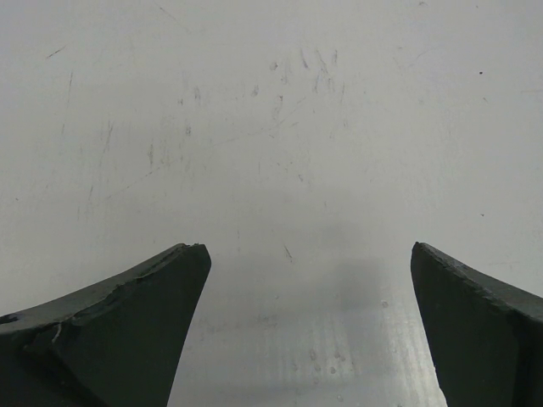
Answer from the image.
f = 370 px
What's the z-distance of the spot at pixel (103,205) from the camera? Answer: 231mm
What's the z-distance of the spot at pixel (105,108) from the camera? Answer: 257mm
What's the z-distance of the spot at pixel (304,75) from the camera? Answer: 254mm
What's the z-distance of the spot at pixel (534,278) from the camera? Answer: 192mm
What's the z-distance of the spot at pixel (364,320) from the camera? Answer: 194mm
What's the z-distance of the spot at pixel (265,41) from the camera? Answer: 267mm
